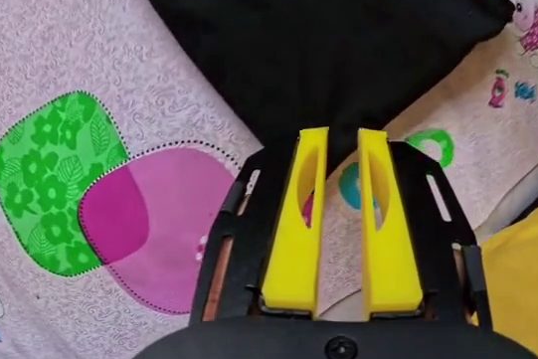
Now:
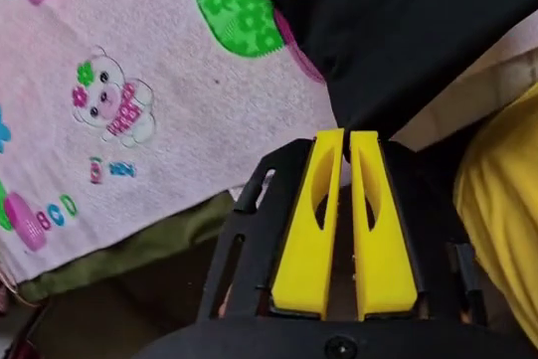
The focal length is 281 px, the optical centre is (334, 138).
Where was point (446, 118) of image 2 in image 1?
hidden
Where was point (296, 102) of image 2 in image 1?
[128, 329]
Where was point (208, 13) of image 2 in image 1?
[13, 212]
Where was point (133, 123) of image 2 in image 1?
out of view
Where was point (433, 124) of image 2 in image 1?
hidden
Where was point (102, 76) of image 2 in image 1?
out of view
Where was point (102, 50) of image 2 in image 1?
out of view
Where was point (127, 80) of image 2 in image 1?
out of view
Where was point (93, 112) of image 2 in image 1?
out of view
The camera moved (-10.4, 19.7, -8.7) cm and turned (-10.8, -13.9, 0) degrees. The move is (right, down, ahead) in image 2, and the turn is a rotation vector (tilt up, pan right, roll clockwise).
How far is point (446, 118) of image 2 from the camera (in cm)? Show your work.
In image 1: hidden, so can't triangulate
Depth by eye ≈ 39.0 cm
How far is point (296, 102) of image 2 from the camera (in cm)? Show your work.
In image 1: (128, 329)
Lens distortion: too large to triangulate
Depth by eye ≈ 36.5 cm
